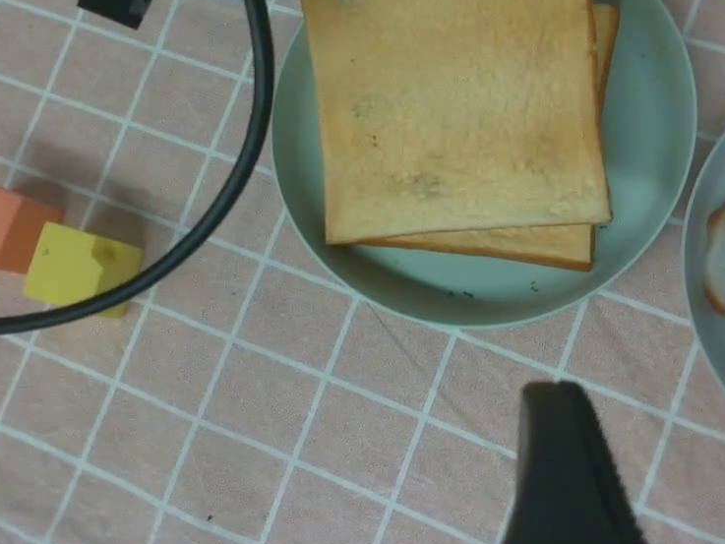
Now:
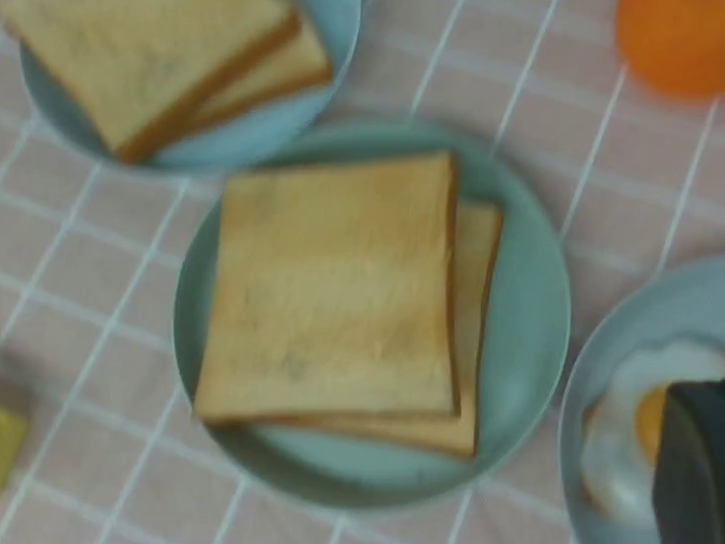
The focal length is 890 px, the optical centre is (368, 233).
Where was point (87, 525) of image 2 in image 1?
[208, 343]
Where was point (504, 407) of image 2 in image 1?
[622, 218]
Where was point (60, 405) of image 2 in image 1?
[170, 234]
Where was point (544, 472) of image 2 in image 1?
[665, 282]
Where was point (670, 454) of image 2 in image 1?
on the gripper
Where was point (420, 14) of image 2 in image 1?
out of view
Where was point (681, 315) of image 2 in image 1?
out of view
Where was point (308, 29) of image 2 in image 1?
out of view
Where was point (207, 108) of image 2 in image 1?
out of view
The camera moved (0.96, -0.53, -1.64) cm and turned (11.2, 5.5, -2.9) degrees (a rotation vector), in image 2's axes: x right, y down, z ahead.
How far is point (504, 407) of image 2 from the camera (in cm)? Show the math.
Match in image 1: (622, 218)
Lens distortion: small
Without the rotation = (622, 218) rotated by (-11.2, -5.5, 2.9) degrees = (531, 403)
Disparity in x = 531 - 504 = 27 px
Pixels from centre = 531 - 368 = 163 px
Depth = (focal length * move right - pixels from centre * move ahead) / disparity = (890 * 0.96 - 163 * (-1.64)) / 27 = (854.4 - (-267.32)) / 27 = 1121.72 / 27 = 41.5 cm
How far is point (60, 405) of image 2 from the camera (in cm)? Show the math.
Match in image 1: (170, 234)
Lens distortion: small
Without the rotation = (170, 234) rotated by (-11.2, -5.5, 2.9) degrees = (69, 400)
Disparity in x = 69 - 60 = 9 px, too small to triangulate
Depth by eye: about 43.8 cm
